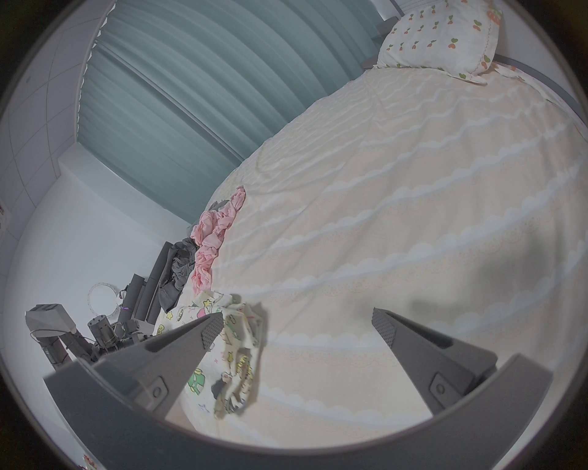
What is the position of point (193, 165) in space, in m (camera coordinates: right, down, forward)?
(-1.103, -0.772, 1.486)

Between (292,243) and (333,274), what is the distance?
0.10 m

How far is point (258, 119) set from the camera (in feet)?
3.70

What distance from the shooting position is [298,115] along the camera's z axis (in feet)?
3.57

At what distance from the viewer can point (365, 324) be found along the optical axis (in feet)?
0.44

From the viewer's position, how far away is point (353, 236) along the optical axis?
197 mm

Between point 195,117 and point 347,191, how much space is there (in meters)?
1.62

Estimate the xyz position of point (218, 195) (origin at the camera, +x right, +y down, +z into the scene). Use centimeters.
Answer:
(-57.4, -30.4, 111.8)

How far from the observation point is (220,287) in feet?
1.20

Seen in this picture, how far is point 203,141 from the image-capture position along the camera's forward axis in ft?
4.16

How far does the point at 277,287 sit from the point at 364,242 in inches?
5.74

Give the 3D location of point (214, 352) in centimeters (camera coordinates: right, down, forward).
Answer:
(-11.2, 16.6, 17.8)

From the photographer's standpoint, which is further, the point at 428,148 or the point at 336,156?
the point at 336,156

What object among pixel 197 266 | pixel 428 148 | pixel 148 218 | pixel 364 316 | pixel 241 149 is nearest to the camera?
pixel 364 316

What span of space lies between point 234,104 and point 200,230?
45.95 inches

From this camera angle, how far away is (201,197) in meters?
1.87

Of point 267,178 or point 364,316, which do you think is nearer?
point 364,316

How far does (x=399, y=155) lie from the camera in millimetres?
203

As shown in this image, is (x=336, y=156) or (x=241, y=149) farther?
(x=241, y=149)

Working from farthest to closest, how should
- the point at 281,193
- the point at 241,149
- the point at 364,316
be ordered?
the point at 241,149 > the point at 281,193 > the point at 364,316

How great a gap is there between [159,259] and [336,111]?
8.720 feet

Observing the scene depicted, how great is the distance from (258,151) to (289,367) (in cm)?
114.9

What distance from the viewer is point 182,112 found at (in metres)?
1.01
